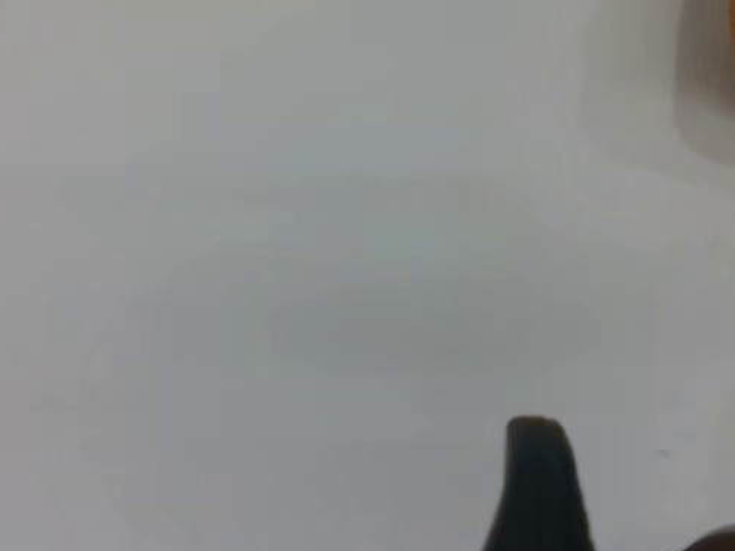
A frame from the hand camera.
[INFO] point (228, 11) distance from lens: 62.7 cm
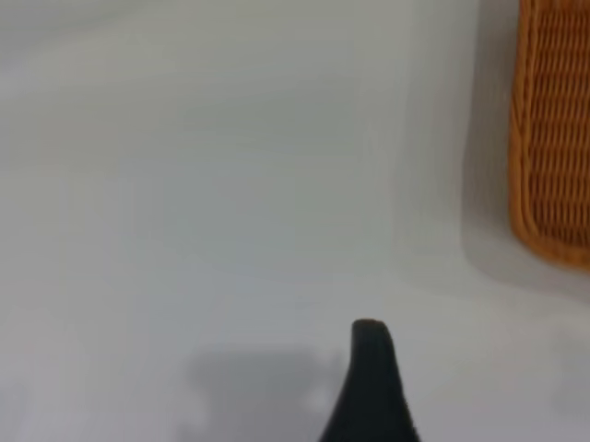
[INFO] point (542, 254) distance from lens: 41.1 cm
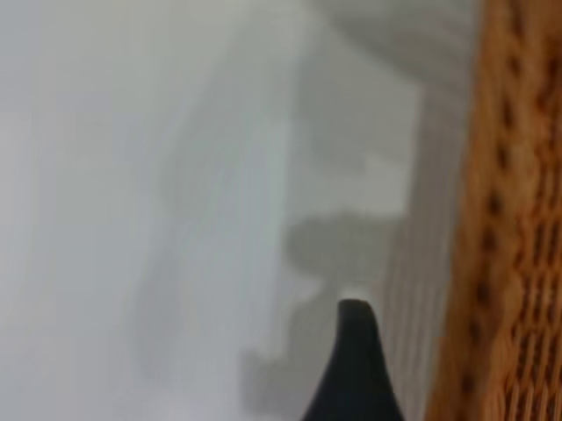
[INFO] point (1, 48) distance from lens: 25.3 cm
